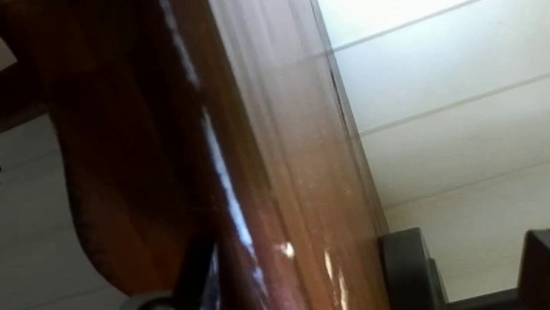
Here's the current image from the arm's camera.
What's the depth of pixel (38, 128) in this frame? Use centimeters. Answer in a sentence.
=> From the lens, pixel (38, 128) is about 55.5 centimeters away.
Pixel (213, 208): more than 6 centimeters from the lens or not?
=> Yes.
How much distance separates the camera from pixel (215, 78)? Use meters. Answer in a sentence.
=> Looking through the camera, pixel (215, 78) is about 0.140 meters away.
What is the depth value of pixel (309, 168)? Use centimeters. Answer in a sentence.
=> The camera sees pixel (309, 168) at a depth of 21.1 centimeters.
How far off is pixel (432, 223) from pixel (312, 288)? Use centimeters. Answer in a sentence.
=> As the crow flies, pixel (312, 288) to pixel (432, 223) is 38.2 centimeters.
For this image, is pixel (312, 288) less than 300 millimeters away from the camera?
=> Yes.
